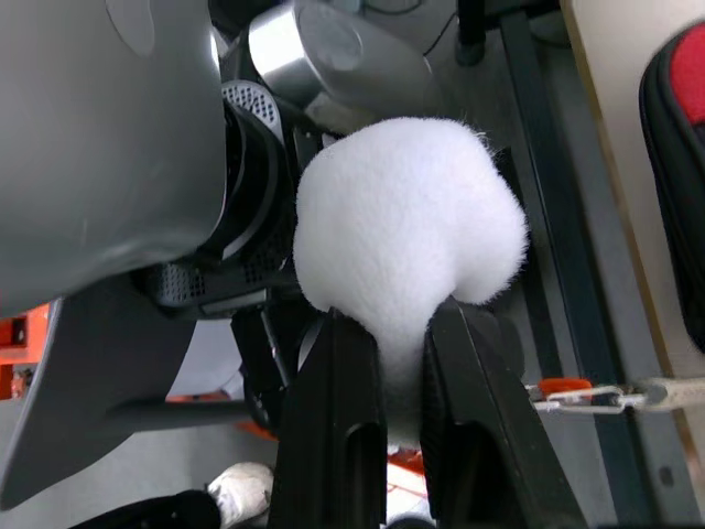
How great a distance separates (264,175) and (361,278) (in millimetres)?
133

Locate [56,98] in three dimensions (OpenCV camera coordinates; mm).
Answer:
(-58, -33, 86)

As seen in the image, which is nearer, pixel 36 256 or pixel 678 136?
pixel 36 256

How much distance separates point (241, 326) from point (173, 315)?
0.047m

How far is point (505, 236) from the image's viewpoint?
0.083 m

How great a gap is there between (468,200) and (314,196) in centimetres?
2.8

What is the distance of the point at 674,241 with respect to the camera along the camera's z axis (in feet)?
0.468

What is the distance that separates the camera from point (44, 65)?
84mm

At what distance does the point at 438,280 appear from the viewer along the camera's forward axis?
7.3 cm

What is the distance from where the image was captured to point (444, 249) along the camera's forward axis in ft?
0.245

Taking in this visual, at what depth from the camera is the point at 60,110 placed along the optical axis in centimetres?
8.7

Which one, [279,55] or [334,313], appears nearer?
[334,313]

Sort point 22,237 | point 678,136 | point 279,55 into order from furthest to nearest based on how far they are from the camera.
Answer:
point 279,55 → point 678,136 → point 22,237

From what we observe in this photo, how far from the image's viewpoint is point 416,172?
7.4 cm

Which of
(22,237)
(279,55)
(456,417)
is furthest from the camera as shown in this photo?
(279,55)

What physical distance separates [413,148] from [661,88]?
0.123m

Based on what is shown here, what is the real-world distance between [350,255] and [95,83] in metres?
0.068

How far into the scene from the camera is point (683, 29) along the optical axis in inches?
5.80

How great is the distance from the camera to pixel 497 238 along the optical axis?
0.269 ft

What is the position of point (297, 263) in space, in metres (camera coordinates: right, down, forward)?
(-0.009, 0.000, 0.085)

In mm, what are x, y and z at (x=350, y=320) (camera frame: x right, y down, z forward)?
(1, 9, 73)
